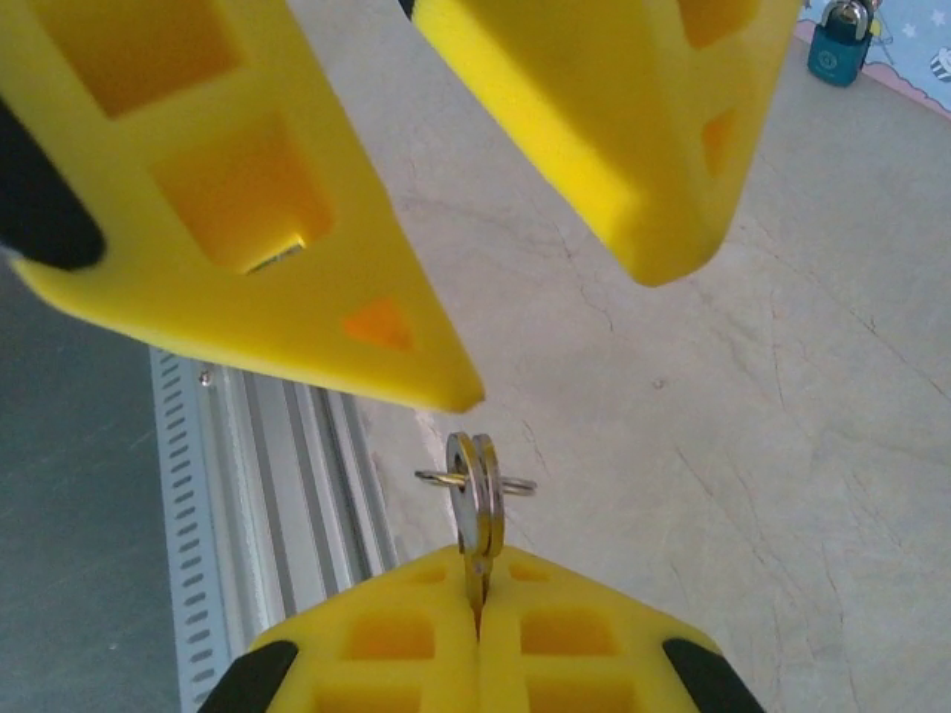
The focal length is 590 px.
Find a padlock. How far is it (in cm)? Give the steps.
Location: (843, 33)
Endpoints: (815, 34), (868, 46)
Size in pixels = sqrt((868 - 815)**2 + (46 - 34)**2) = 54 px
Physical size ~ 2.4 cm
Depth = focal length * physical size / size in pixels = 590 * 2.4 / 54 = 26.2 cm
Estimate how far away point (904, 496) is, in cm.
23.3
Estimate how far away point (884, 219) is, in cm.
26.7
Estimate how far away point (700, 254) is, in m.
0.067
